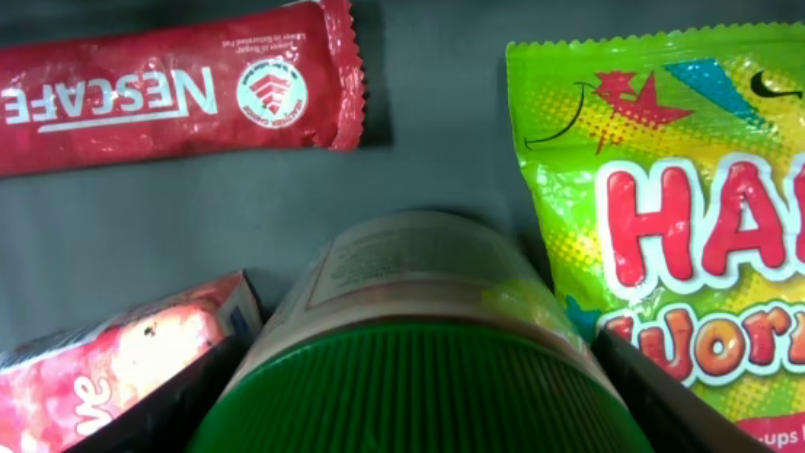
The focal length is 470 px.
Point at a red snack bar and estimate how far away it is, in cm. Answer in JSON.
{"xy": [246, 82], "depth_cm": 10.2}
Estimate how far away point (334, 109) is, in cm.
10.6
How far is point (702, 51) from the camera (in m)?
0.099
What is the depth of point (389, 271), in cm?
7.9
